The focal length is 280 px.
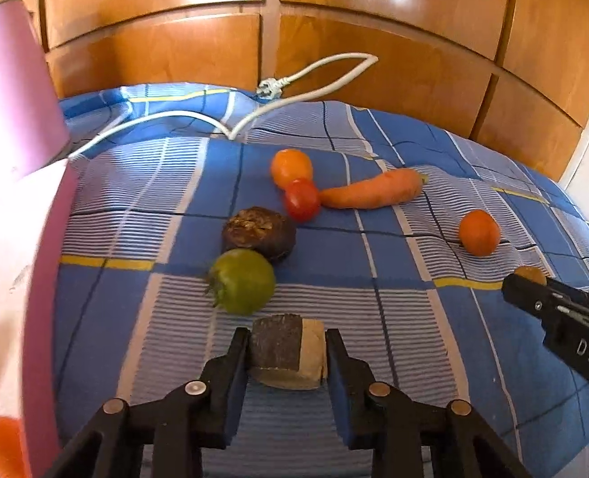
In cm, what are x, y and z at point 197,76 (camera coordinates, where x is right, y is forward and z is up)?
(-13.8, 33.6, 24.3)

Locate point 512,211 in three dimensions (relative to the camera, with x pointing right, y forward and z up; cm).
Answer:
(25.5, 24.9, 3.9)

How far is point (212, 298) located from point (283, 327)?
0.06 m

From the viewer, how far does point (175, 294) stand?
13.8 centimetres

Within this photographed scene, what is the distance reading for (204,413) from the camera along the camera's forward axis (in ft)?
0.21

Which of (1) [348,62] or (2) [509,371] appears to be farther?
(1) [348,62]

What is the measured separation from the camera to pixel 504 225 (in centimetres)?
23.2

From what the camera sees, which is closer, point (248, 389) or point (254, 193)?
point (248, 389)

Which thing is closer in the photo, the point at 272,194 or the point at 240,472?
the point at 240,472

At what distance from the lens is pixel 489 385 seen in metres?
0.11

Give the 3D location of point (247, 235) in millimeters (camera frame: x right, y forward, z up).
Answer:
(-26, 152, 2)

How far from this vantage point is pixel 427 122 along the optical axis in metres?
0.40

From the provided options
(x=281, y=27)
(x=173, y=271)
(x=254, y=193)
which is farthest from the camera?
(x=281, y=27)

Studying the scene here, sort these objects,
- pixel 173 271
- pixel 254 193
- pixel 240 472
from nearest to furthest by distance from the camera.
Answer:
pixel 240 472
pixel 173 271
pixel 254 193

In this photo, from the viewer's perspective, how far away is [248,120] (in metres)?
0.23

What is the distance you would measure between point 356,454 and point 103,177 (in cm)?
27.9

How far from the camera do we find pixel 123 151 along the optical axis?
23.4 cm

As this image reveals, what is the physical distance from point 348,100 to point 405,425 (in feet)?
1.38

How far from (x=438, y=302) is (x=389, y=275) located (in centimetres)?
3.8

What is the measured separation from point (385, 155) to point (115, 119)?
1.212ft

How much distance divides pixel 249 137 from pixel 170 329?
215 millimetres

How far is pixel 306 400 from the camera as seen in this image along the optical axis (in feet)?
0.35

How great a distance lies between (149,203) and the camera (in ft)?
0.61
